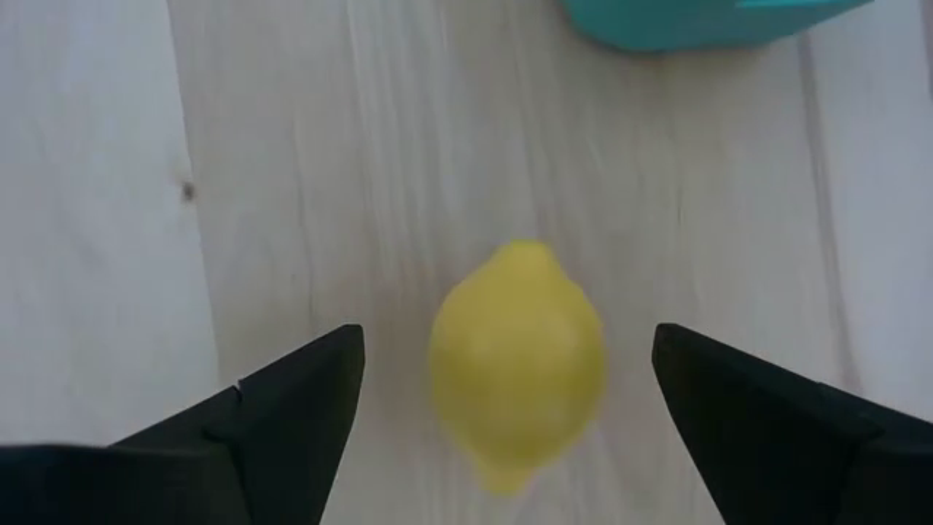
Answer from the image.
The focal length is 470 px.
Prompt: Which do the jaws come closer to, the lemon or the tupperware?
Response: the lemon

